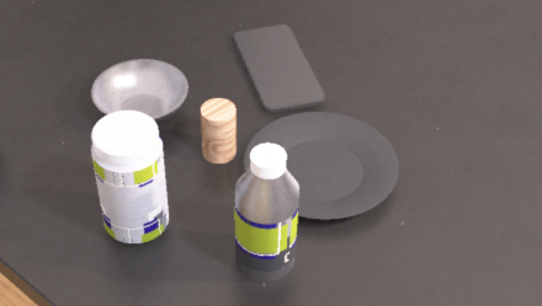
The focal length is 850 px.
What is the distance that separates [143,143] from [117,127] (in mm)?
33

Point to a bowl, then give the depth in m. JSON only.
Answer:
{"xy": [141, 89], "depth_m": 0.981}

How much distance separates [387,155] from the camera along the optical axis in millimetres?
898

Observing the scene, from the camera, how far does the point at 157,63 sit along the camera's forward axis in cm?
97.7

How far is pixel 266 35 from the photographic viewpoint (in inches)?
41.56

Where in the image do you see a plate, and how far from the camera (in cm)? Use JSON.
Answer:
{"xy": [333, 162], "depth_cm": 90.2}

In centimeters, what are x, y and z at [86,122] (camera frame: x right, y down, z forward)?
(-20.6, -3.5, 94.5)

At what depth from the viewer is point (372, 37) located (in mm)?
1070

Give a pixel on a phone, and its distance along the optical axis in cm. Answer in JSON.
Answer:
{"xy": [277, 69], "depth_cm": 100.7}

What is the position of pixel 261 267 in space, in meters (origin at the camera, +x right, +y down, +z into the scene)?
(-0.008, 0.105, 0.776)

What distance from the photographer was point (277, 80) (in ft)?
3.26

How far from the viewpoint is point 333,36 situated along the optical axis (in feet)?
3.51

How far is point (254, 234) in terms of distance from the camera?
29.38 inches

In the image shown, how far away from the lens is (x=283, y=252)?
0.77m

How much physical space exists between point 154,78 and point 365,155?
0.26m

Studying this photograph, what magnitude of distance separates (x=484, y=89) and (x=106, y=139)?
470 mm
